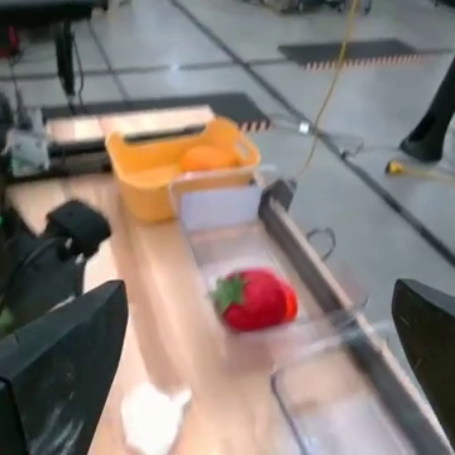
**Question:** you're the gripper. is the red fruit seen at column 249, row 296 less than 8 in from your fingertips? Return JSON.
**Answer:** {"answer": false}

